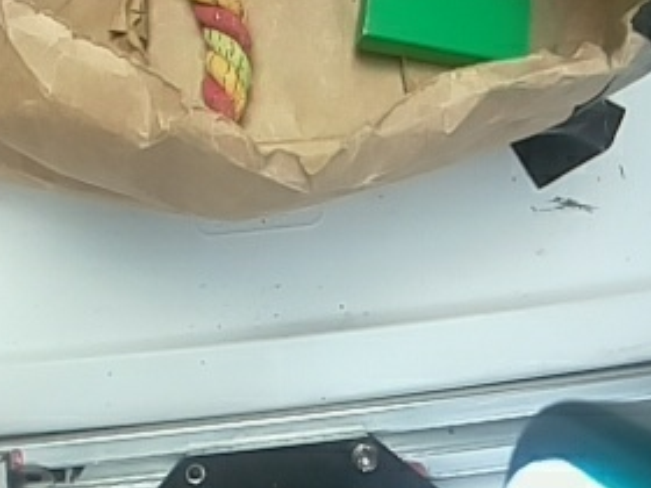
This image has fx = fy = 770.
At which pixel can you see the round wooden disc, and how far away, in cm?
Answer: I can't answer that: there isn't a round wooden disc in the photo.
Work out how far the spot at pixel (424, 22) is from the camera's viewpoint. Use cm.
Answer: 28.4 centimetres
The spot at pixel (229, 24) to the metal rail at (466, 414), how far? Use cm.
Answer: 16.8 centimetres
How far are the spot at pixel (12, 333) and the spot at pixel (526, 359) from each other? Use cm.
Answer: 19.2 centimetres
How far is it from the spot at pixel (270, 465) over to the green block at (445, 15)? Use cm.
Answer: 17.3 centimetres
